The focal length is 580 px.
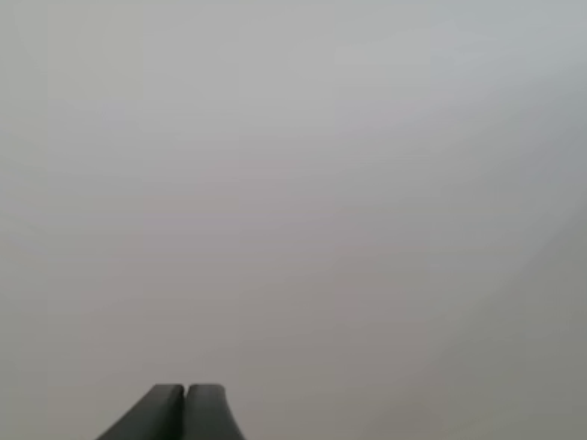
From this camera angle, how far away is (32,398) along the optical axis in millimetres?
498

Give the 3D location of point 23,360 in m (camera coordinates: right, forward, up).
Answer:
(-0.244, 0.497, -0.126)

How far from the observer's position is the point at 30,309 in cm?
50.0

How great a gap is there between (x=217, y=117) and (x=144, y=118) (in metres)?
0.067

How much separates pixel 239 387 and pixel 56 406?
6.70 inches

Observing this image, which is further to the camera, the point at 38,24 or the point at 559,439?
the point at 559,439

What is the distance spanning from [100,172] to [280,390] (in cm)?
26.6

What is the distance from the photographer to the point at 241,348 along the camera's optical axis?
545 mm

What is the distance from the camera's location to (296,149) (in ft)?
1.845

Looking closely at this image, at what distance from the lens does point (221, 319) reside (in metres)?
0.541

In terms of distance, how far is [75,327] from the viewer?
0.509 m

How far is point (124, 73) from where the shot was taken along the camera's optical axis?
0.525 meters

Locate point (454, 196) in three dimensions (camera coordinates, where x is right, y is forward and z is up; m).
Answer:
(0.160, 0.598, 0.023)

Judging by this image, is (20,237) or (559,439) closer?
(20,237)

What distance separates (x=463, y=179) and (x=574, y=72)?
164 millimetres

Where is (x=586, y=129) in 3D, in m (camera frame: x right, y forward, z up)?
(0.302, 0.631, 0.093)

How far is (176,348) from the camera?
53.1 centimetres

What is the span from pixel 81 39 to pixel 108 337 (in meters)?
0.270

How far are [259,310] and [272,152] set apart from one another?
15.1 cm

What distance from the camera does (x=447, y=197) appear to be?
23.48 inches
